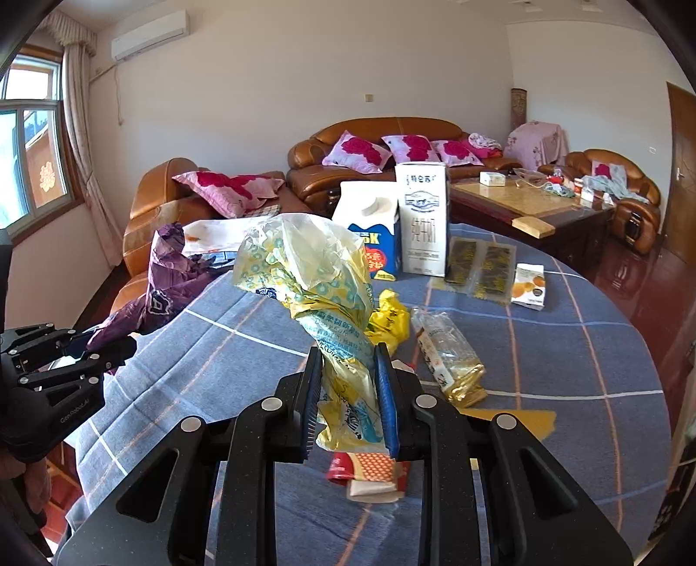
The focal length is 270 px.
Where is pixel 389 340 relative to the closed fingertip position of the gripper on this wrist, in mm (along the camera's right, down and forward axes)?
(33, 5, 69)

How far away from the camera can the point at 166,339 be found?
0.254 m

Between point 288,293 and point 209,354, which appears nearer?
point 288,293

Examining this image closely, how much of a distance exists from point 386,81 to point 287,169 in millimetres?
1500

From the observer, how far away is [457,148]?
7.396ft

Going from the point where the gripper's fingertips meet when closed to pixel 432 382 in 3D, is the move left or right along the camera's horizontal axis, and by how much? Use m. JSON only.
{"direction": "right", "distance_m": 0.068}

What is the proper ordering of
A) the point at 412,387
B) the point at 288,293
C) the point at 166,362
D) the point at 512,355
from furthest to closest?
the point at 166,362 → the point at 512,355 → the point at 288,293 → the point at 412,387

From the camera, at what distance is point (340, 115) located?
237.2cm

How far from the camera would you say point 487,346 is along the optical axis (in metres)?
0.211

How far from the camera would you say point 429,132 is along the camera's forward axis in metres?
2.375

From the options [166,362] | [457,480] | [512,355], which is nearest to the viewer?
[457,480]

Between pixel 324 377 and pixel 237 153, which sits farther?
pixel 237 153

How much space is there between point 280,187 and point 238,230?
45.40 inches

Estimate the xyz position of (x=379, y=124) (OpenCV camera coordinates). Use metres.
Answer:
(0.354, -1.589, 2.304)

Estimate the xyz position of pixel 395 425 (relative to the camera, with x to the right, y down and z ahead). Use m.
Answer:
(0.015, 0.040, 0.069)

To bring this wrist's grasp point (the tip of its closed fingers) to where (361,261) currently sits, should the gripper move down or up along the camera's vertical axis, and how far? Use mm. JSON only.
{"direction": "up", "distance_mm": 47}

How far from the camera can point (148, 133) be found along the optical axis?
173.9 cm

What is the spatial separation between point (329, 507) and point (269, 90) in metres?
2.853

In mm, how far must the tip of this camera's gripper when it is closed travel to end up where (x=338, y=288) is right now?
39

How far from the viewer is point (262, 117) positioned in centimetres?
213.1

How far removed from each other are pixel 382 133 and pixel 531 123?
247.0 centimetres

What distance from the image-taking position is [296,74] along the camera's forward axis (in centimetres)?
201.3

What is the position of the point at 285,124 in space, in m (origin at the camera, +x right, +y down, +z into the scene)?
(-0.573, -1.576, 2.248)

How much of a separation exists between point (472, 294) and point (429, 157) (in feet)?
7.582

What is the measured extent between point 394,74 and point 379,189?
3050 millimetres

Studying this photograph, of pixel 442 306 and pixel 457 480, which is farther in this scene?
pixel 442 306

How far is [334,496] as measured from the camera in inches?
5.02
